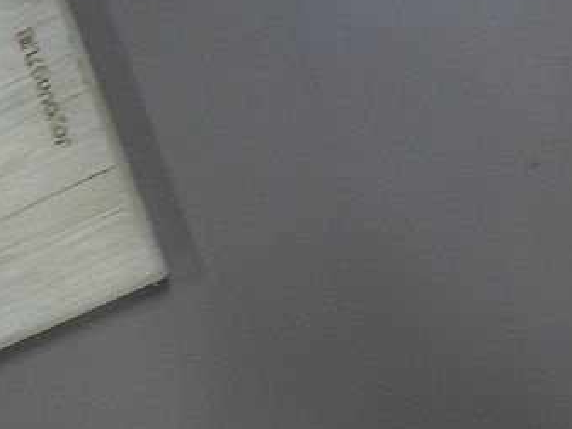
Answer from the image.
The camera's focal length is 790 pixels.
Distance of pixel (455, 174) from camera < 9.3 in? No.
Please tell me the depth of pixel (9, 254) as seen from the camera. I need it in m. 0.442 m.
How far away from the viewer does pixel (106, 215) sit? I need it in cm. 42.8 cm.
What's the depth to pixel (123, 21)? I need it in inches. 17.6 in.
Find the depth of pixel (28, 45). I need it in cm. 44.3 cm.
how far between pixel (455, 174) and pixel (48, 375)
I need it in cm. 25.3 cm.
